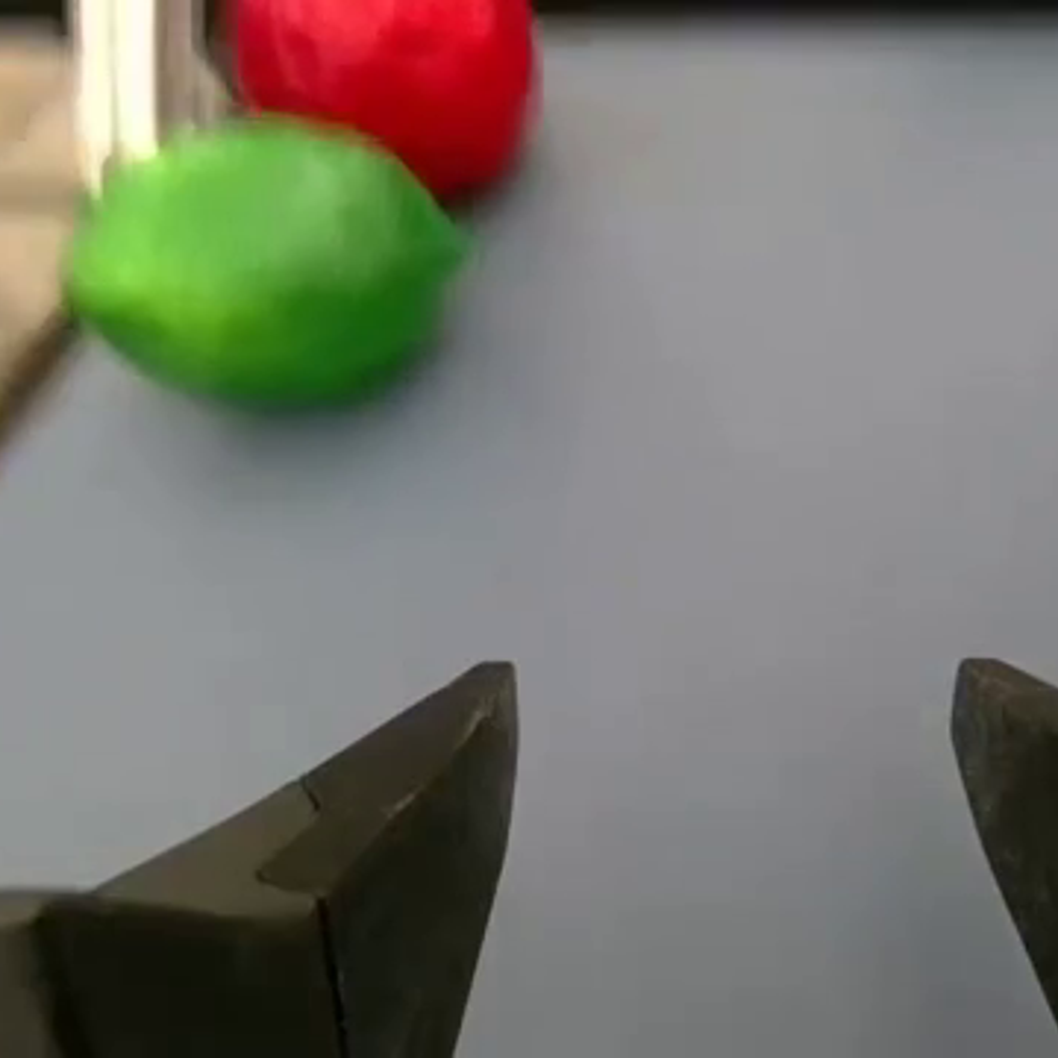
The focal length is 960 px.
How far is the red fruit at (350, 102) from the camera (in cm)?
21.0
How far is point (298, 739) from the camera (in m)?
0.151
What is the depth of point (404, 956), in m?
0.071
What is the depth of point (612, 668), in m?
0.152
